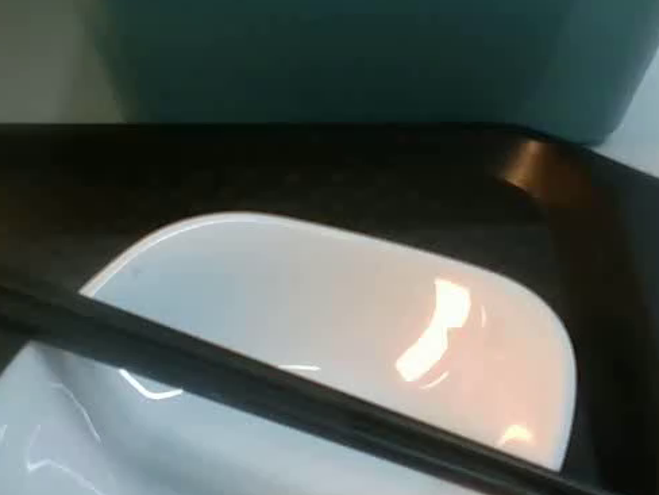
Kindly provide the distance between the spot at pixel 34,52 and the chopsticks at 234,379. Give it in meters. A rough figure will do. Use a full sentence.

The real-world distance between the spot at pixel 34,52 and the chopsticks at 234,379 is approximately 0.25 m.

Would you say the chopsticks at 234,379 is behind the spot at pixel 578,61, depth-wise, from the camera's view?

no

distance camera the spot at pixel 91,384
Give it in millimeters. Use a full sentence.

Relative to the camera, the spot at pixel 91,384 sits at a depth of 296 mm.

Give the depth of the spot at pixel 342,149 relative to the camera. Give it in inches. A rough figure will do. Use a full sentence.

The z-distance from the camera to the spot at pixel 342,149 is 16 in.

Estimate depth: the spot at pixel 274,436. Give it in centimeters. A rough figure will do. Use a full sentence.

Along the camera's viewing axis, the spot at pixel 274,436 is 30 cm out.

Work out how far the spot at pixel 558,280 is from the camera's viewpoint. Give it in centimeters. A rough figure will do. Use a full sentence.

Looking through the camera, the spot at pixel 558,280 is about 36 cm away.

